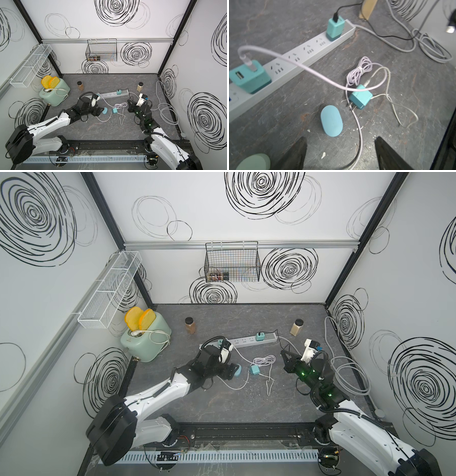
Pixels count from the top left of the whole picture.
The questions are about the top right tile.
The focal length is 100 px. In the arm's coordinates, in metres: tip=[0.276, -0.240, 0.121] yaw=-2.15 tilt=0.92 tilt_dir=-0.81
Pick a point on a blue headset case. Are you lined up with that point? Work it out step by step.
Blue headset case: pixel (331, 120)
Going straight down, the gripper lands at: (323, 135)
Gap right in the image ≈ 0.010 m
Gap up in the image ≈ 0.026 m
Image right, in the arm's axes = (cos(yaw), sin(yaw)) = (cos(-2.15), sin(-2.15)) = (-0.547, -0.837)
Image up, in the arm's axes = (-sin(yaw), cos(yaw)) = (0.837, -0.547)
Move = gap right · image right + gap up · image up = 0.010 · (-0.547, -0.837) + 0.026 · (0.837, -0.547) = (0.016, -0.023) m
New position = tip + move = (0.276, -0.240) + (0.016, -0.023) = (0.292, -0.263) m
Length of the move = √(0.016² + (-0.023)²) = 0.028 m
Lined up (within 0.02 m)? 0.028 ≥ 0.02, so no
